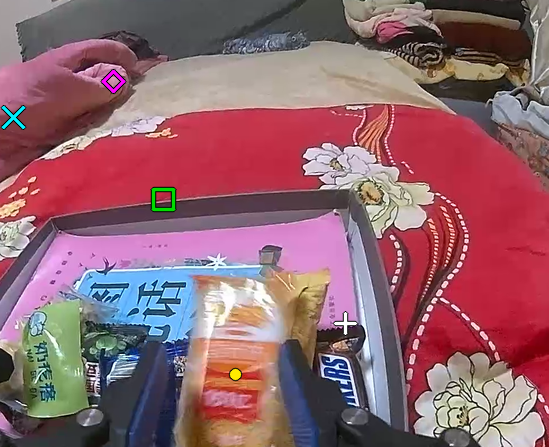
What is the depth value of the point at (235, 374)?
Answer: 12.6 centimetres
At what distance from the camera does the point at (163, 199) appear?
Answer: 37.2 centimetres
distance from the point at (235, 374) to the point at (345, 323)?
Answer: 10.0 centimetres
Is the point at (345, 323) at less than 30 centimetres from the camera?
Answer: yes
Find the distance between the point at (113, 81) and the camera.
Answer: 93.2 centimetres
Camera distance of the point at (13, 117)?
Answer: 58.5 centimetres
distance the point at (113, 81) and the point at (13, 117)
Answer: 40.7 centimetres
